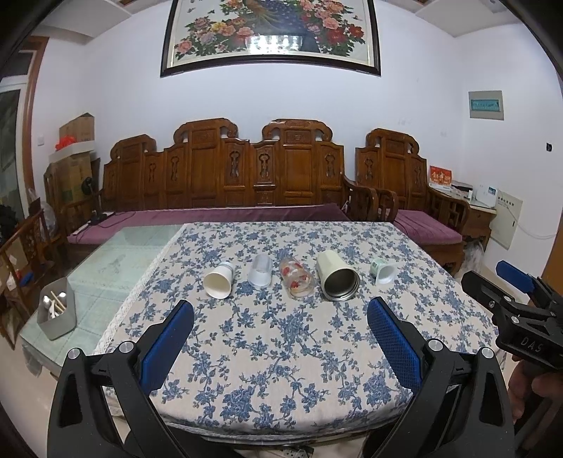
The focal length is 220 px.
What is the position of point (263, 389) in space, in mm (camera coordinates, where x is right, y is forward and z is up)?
(-29, 291, -243)

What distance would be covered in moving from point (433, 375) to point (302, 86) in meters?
1.775

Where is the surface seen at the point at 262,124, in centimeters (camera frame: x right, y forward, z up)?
(-14.3, 146.2, 86.4)

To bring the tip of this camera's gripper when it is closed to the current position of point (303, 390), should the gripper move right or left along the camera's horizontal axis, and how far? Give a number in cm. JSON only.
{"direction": "right", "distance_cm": 3.6}

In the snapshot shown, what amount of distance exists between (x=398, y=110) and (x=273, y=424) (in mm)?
2051

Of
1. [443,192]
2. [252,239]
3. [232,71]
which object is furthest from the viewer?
[443,192]

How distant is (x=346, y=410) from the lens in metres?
0.247

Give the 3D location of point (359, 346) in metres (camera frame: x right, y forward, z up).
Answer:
(0.154, 0.367, -0.210)

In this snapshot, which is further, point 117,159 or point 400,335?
point 117,159

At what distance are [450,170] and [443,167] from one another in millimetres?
91

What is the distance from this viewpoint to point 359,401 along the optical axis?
0.260m

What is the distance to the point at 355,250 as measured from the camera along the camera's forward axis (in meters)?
0.728

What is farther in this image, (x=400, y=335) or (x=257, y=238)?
(x=257, y=238)

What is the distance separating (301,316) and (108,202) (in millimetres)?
2008

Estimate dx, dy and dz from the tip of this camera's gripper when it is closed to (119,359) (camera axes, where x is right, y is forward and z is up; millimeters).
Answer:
(-62, -74, -11)

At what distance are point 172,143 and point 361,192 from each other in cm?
147.2

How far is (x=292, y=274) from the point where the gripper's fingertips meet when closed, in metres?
0.434

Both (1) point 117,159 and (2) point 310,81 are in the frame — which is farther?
(1) point 117,159

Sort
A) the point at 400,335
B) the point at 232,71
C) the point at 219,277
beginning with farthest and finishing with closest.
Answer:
the point at 232,71 → the point at 219,277 → the point at 400,335

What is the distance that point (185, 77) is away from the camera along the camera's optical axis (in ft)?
4.107

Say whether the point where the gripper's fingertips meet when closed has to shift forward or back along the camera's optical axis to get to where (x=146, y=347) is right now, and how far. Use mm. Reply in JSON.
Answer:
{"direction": "back", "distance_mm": 62}

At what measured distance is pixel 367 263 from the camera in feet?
2.134

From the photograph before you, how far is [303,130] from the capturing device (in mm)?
1462

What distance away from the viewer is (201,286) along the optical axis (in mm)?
535

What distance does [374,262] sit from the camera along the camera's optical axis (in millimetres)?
574

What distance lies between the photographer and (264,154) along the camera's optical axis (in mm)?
1504

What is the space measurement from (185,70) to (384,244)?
1861 millimetres
